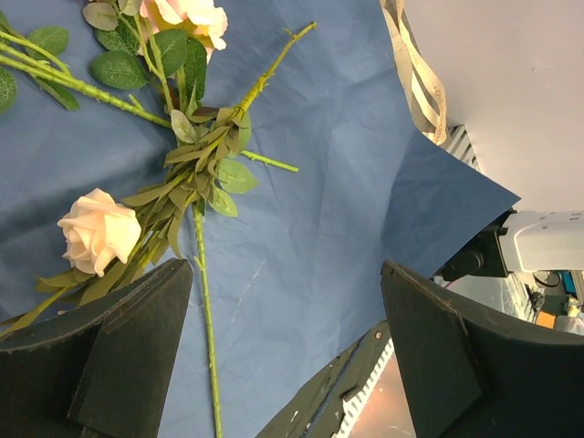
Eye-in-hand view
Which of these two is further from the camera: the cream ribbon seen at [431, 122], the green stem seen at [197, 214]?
The cream ribbon, I'd say.
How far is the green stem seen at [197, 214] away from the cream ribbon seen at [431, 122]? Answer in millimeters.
About 450 millimeters apart.
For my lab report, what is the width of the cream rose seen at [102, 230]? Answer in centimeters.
The cream rose seen at [102, 230]: about 4.4 centimeters.
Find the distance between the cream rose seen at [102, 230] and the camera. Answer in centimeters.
It's 19.4 centimeters away.
